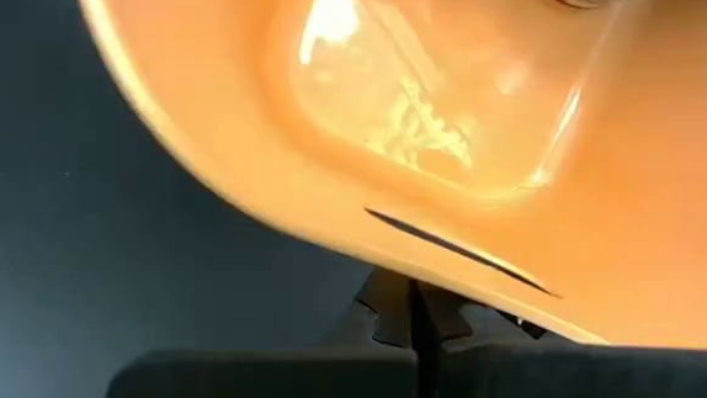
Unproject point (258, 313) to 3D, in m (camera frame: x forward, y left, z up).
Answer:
(0.191, 0.045, -0.054)

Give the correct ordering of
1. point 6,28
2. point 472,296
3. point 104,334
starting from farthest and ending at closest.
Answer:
point 104,334 > point 6,28 > point 472,296

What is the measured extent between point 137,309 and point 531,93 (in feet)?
0.664

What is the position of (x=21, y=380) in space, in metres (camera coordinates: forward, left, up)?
(0.178, 0.147, -0.080)

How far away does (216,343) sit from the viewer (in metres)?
0.190

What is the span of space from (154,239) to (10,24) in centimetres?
9.9

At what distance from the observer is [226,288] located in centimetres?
18.7

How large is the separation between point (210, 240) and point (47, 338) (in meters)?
0.082

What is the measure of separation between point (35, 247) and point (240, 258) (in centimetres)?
8.5

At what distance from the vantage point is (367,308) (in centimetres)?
7.1

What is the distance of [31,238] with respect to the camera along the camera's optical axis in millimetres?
169

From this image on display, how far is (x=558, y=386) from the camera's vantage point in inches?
1.39

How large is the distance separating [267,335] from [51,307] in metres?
0.094

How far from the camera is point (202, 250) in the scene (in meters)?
0.182

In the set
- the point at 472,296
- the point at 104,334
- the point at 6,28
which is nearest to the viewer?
the point at 472,296

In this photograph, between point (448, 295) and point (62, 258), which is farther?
point (62, 258)

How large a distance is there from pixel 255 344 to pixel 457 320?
0.151 m

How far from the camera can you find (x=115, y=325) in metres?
0.181

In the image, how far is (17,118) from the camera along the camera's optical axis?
161 millimetres

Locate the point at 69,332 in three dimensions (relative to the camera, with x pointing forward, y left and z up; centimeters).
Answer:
(17.8, 12.6, -5.9)

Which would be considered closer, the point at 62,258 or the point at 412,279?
the point at 412,279

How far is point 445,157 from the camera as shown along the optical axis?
17.5 centimetres
